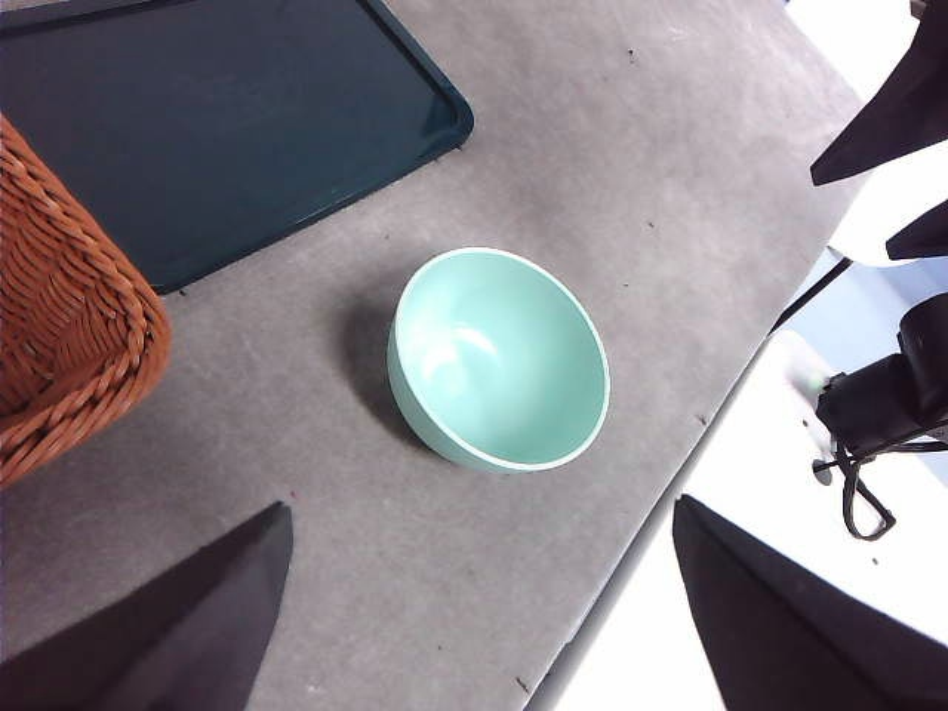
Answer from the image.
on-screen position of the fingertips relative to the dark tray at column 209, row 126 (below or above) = below
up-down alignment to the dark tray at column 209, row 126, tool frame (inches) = 2.3 up
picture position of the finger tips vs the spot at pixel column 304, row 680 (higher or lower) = higher
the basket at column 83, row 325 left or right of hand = left
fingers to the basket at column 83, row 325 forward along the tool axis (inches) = 5.5
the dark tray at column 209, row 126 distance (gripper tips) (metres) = 0.324
